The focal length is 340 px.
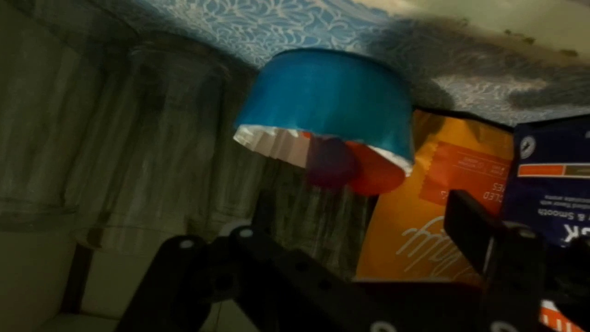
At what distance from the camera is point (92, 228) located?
0.748 feet

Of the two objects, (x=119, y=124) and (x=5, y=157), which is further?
(x=119, y=124)

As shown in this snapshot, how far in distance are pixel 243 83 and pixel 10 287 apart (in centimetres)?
27.7

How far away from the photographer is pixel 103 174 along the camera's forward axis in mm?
239

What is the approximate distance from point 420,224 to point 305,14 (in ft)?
0.563

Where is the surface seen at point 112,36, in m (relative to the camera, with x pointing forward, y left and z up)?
(0.220, 0.121, 0.085)

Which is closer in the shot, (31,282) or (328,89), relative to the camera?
(328,89)

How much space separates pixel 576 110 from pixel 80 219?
316mm

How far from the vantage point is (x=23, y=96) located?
200 millimetres

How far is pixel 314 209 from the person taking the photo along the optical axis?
0.362 metres

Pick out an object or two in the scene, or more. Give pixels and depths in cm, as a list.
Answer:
- blue cup [329,98]: 16.8 cm
- orange bag [424,230]: 25.1 cm
- dark blue package [544,184]: 20.8 cm

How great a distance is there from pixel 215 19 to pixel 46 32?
0.380 ft

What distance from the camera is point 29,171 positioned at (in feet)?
0.686

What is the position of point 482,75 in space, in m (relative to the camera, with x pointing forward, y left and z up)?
(0.172, -0.094, 0.047)

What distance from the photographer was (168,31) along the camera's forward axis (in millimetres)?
204

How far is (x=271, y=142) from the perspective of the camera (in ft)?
0.745

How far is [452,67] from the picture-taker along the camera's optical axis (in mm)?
171

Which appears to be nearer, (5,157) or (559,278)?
(559,278)
